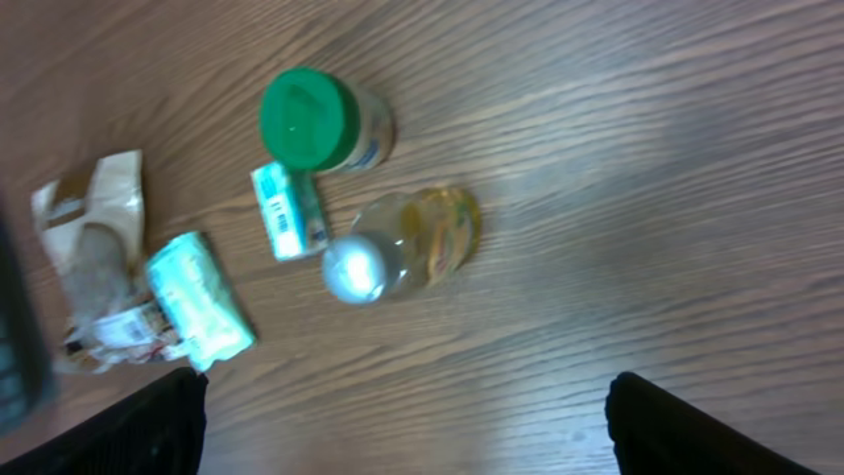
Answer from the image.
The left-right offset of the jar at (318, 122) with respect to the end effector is 6 centimeters left.
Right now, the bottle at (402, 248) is 11 centimeters from the gripper tips.
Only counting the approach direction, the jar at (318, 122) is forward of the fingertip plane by 20 centimeters.
